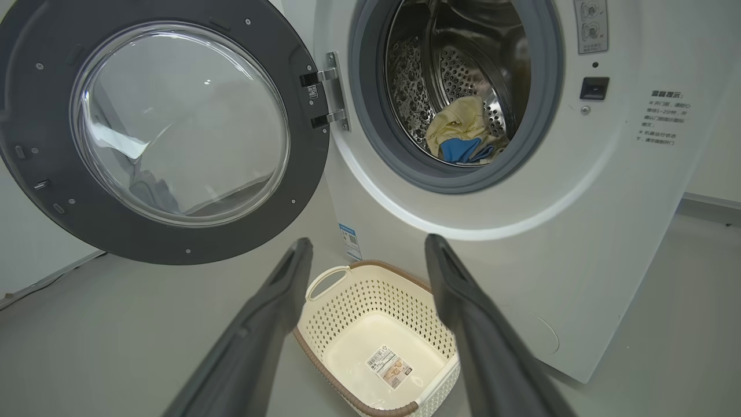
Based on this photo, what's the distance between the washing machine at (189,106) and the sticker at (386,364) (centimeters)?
53.3
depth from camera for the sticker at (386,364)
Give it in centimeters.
53.6
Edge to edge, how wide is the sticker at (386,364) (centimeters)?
5.0
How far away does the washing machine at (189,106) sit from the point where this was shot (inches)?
15.0
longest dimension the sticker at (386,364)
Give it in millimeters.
72
